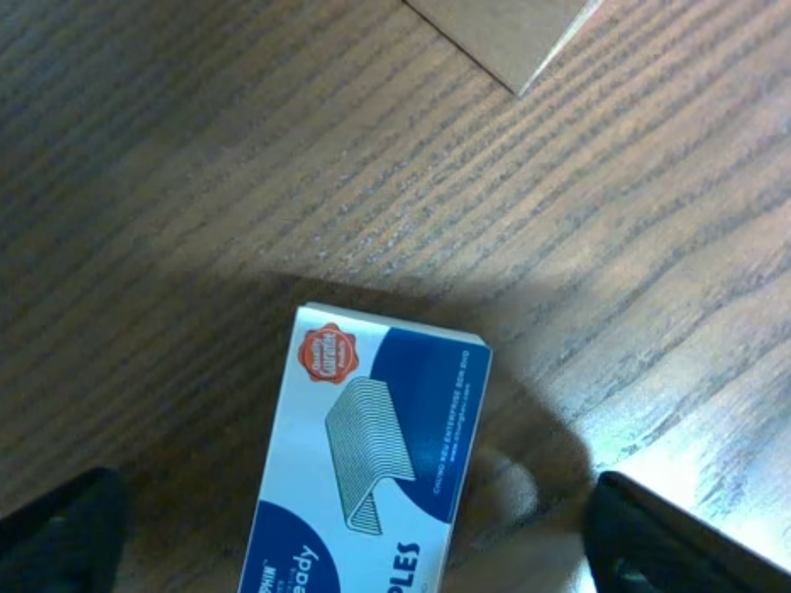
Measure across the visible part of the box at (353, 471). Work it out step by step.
True size ≈ 2.9 cm
Edge pixels: (268, 454), (459, 493)
Size in the image = √((459 - 268)² + (493 - 454)²) = 195 px
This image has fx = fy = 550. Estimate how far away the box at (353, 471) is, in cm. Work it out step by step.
Distance from the camera = focal length · true size / size in the image = 550 · 2.9 / 195 = 8.2 cm
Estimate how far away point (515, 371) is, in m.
0.097
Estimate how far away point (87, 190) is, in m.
0.098
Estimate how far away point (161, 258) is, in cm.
9.7
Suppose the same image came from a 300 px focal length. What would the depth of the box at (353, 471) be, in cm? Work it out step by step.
Distance from the camera = focal length · true size / size in the image = 300 · 2.9 / 195 = 4.5 cm
